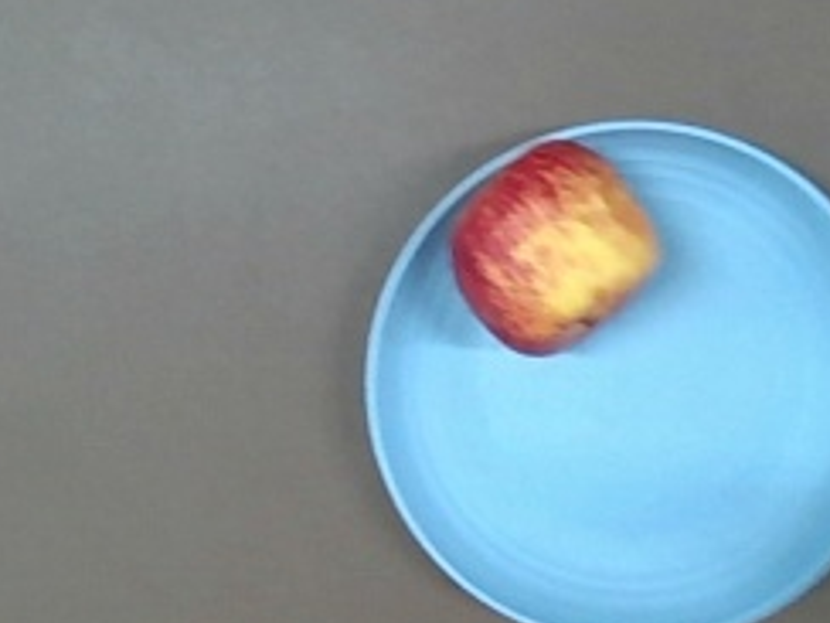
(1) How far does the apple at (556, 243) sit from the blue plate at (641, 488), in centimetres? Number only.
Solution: 12.4
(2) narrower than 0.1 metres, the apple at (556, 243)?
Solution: yep
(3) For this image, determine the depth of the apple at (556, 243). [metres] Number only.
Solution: 0.444
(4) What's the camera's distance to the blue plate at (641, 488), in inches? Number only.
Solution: 20.5
